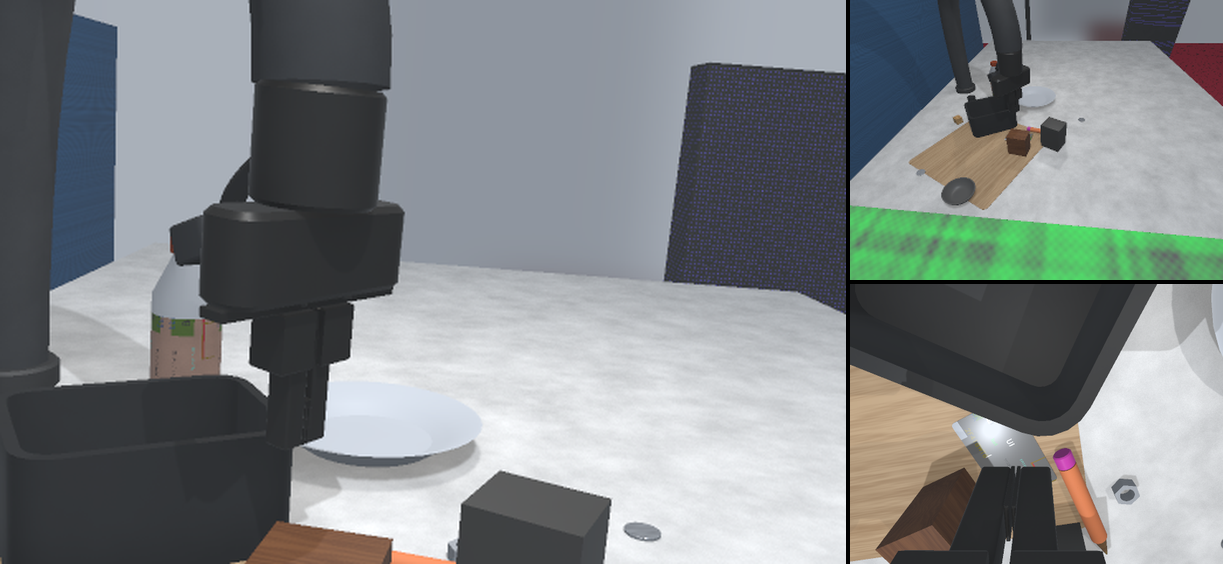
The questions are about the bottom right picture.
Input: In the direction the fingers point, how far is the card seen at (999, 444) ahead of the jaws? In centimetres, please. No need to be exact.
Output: Roughly 8 centimetres.
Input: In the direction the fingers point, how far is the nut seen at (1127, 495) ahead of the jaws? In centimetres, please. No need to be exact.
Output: Roughly 7 centimetres.
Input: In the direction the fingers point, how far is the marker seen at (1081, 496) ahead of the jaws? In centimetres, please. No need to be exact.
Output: Roughly 6 centimetres.
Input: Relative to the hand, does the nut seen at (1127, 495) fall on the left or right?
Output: Right!
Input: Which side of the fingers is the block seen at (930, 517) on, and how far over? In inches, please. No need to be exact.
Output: I'd say 2 inches to the left.
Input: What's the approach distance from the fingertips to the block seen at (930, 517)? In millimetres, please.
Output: Approx. 24 millimetres.
